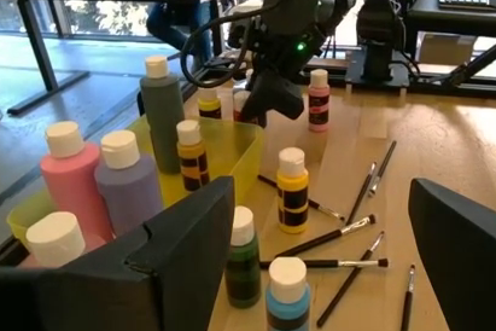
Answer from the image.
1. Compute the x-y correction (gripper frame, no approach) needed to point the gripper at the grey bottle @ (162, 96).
16.7 centimetres to the left / 7.8 centimetres down
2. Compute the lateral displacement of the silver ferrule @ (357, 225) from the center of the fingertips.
7.4 centimetres to the right
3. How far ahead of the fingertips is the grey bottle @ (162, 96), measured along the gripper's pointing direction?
~38.1 centimetres
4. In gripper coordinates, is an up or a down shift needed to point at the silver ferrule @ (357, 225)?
Down
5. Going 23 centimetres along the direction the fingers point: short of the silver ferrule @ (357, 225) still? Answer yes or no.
Yes
